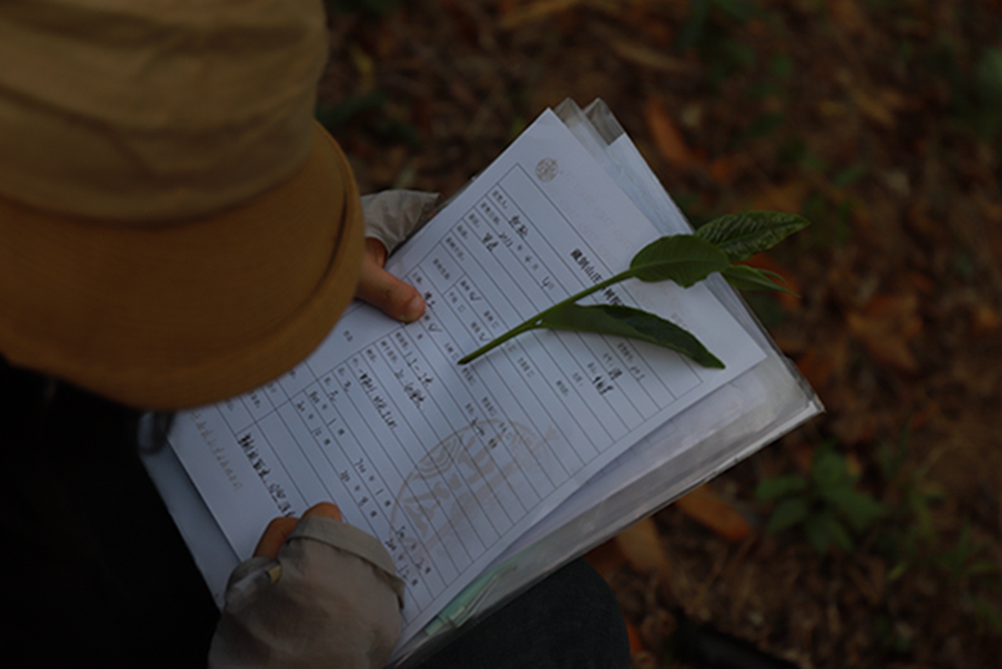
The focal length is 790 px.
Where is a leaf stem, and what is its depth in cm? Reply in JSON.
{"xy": [542, 315], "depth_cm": 47.8}
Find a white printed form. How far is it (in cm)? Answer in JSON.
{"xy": [484, 408], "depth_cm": 48.2}
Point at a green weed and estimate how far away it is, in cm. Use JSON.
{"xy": [821, 503], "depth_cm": 78.8}
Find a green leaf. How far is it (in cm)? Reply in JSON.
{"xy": [630, 328], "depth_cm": 45.4}
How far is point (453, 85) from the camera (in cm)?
90.0
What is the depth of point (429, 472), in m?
0.481
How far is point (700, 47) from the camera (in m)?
0.963
